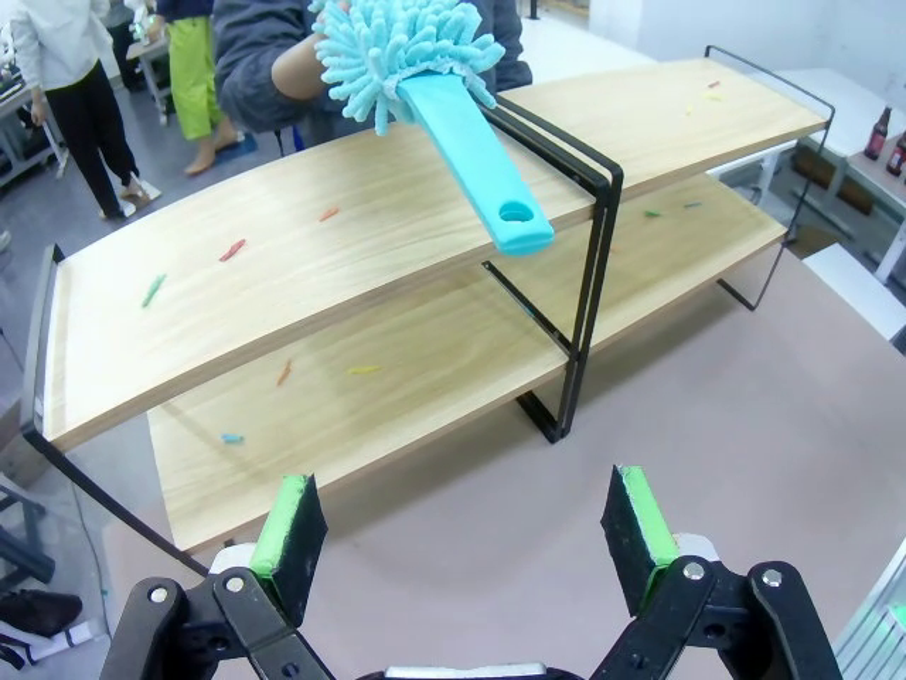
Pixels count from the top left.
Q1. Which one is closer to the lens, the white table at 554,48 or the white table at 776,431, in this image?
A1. white table at 776,431

